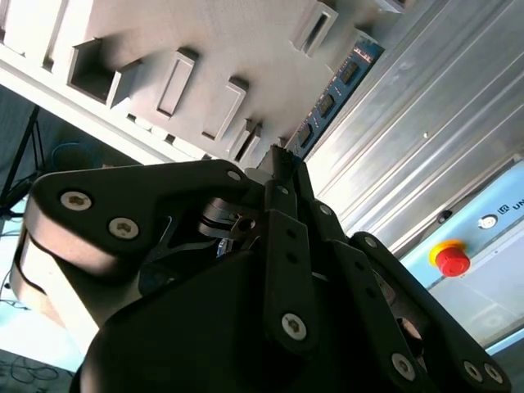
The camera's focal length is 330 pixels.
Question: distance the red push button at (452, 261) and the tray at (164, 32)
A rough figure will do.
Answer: Close to 13 inches.

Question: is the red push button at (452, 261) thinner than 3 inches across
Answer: Yes

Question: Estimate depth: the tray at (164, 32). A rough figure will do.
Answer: 10 inches from the camera.

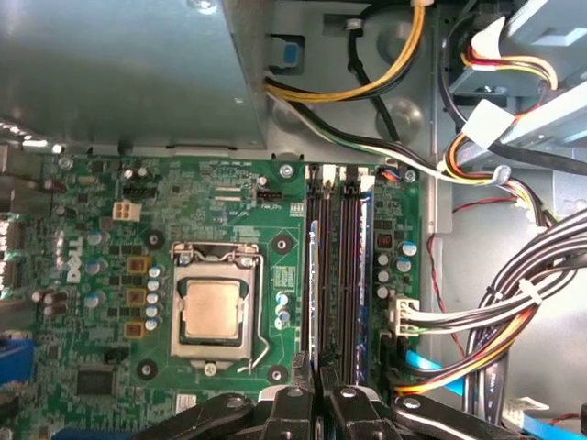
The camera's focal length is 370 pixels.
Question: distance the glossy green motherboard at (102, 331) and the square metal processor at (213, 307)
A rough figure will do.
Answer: Close to 3 inches.

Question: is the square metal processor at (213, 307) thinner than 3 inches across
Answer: Yes

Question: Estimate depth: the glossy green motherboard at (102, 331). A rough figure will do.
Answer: 8 inches from the camera.

